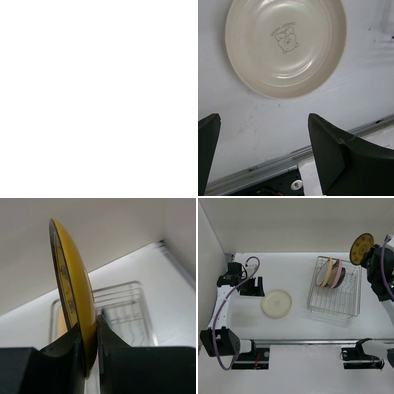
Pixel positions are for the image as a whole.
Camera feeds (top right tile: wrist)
Figure out the distance from the fingertips to the smooth cream plate near (x=259, y=53). (in cm)
=> 16.9 cm.
